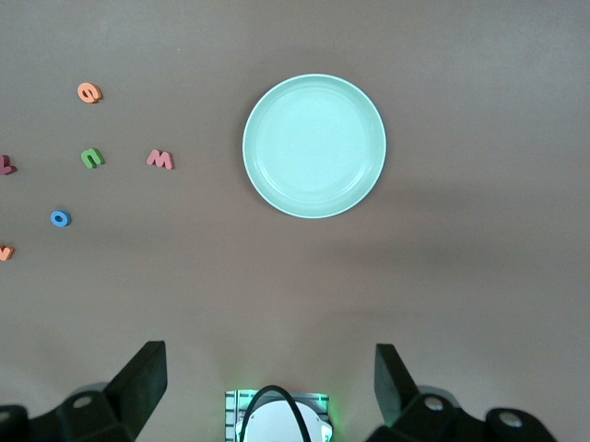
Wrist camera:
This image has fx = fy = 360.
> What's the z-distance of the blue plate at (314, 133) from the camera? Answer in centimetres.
I'd estimate 50.3 centimetres.
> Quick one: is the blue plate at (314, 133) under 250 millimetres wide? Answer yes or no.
Yes.
